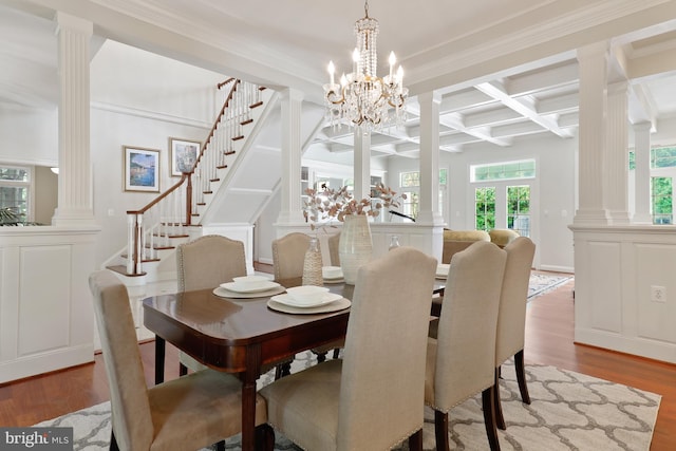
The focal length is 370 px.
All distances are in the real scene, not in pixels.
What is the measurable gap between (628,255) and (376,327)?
111 inches

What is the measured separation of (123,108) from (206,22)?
401 centimetres

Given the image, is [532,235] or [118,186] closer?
[118,186]

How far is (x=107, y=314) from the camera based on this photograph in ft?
3.41

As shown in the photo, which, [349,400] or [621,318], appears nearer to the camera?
[349,400]

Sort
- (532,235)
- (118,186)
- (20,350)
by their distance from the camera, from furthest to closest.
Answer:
(532,235), (118,186), (20,350)

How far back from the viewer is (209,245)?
214cm

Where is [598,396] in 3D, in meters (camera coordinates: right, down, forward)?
(1.58, 1.04, 2.23)

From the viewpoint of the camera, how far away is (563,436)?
182cm

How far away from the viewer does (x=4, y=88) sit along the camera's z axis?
15.5ft

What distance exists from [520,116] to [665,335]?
4.02 meters

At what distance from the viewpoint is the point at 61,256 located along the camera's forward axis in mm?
2551

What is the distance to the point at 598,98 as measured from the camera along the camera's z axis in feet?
9.97

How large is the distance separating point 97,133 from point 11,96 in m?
1.22

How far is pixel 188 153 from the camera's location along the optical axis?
7.27m

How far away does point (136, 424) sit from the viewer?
107 centimetres

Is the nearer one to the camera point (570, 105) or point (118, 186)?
point (570, 105)

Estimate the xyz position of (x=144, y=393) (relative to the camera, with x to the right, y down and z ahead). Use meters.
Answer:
(-0.58, 0.50, 1.10)

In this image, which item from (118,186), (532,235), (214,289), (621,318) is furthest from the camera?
(532,235)

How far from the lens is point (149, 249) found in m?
5.78

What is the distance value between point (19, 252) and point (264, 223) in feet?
20.2

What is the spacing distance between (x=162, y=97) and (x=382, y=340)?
7204 mm

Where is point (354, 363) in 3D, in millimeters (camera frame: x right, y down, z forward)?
(50, 422, 1121)
